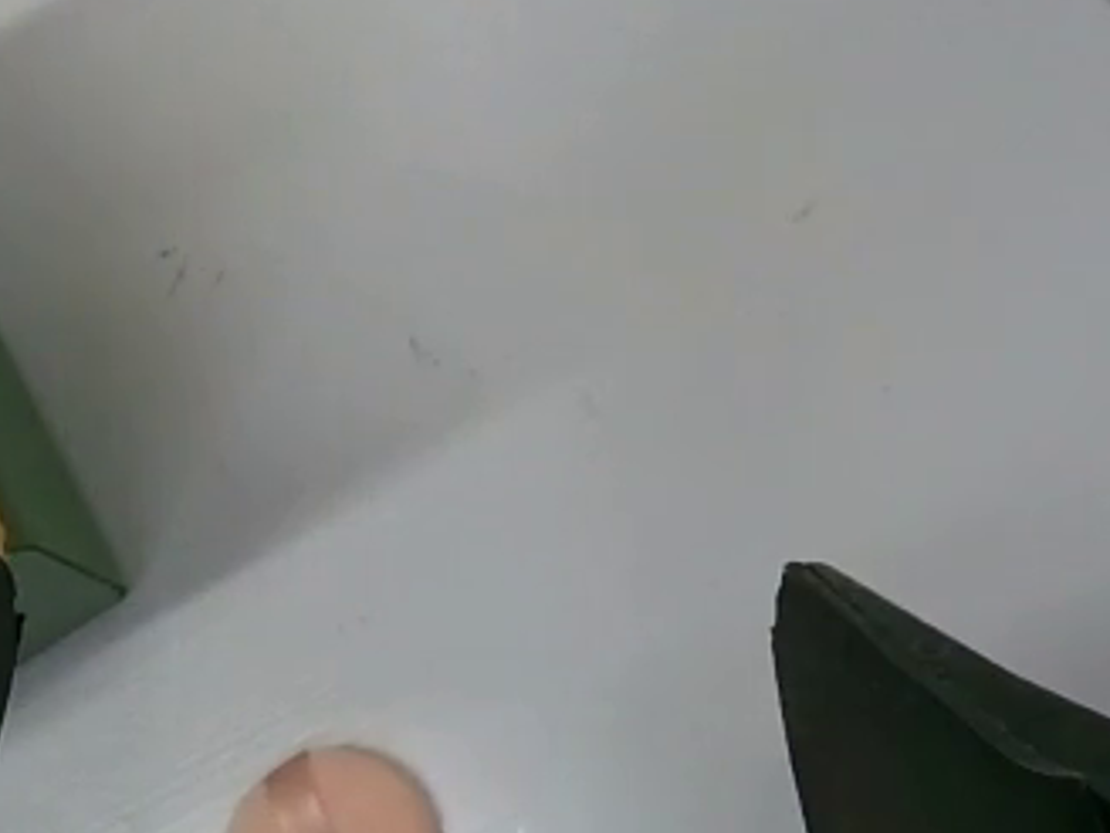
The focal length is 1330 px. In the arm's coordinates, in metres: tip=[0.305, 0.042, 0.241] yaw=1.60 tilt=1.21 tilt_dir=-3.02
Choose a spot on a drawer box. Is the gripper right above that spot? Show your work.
Drawer box: at (65, 577)
Going straight down, the gripper lands at: (619, 757)
Offset right in the picture: about -0.145 m
Offset up in the picture: about 0.046 m
Picture right, in the arm's axes = (cos(yaw), sin(yaw)) = (cos(1.60), sin(1.60)) = (-0.029, 1.000)
Picture up, in the arm's axes = (-sin(yaw), cos(yaw)) = (-1.000, -0.029)
Move = offset right * picture right + offset up * picture up = -0.145 * (-0.029, 1.000) + 0.046 * (-1.000, -0.029) = (-0.042, -0.146) m
New position = tip + move = (0.305, 0.042) + (-0.042, -0.146) = (0.263, -0.104) m
Length of the move = sqrt((-0.042)^2 + (-0.146)^2) = 0.152 m
Lined up (within 0.02 m)? 0.152 >= 0.02, so no
